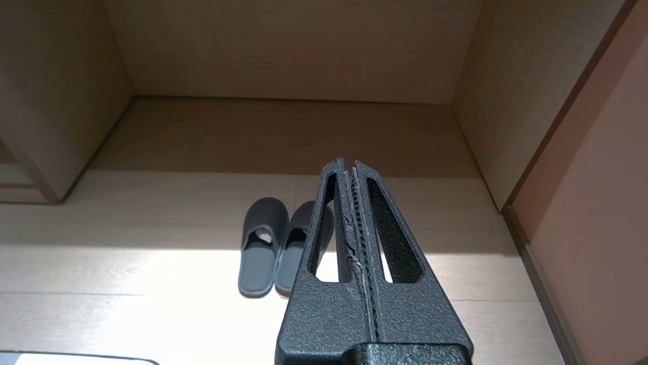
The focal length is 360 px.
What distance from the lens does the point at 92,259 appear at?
0.82 m

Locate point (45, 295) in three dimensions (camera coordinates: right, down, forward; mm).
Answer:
(-601, 243, 756)

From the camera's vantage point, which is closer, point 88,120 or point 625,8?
point 625,8

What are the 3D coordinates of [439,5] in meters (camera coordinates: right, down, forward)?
(0.351, -0.537, 1.083)

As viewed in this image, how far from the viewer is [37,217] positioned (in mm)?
898

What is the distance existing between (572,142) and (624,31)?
0.21 m

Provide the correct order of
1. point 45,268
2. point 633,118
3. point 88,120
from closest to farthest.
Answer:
point 633,118, point 45,268, point 88,120

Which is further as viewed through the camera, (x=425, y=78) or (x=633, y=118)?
(x=425, y=78)

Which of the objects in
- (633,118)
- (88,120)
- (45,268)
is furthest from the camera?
(88,120)

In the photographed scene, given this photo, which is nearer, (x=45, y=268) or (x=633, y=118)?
(x=633, y=118)

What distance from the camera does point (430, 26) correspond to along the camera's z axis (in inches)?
44.28

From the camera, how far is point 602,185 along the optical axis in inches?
25.08

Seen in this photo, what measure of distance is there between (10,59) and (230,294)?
68.8cm

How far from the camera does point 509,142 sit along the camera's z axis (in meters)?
0.92

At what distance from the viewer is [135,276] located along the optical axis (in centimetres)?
79.8

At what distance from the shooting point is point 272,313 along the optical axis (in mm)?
749

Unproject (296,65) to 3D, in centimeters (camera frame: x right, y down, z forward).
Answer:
(-9.6, -39.7, 121.4)

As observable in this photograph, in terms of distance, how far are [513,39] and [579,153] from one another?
37.5 cm

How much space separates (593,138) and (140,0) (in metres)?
1.23

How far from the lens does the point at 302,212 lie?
2.941 ft

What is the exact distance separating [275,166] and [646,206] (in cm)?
82.9

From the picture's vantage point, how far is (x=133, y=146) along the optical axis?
1100mm

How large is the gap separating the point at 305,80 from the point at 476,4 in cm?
58.4
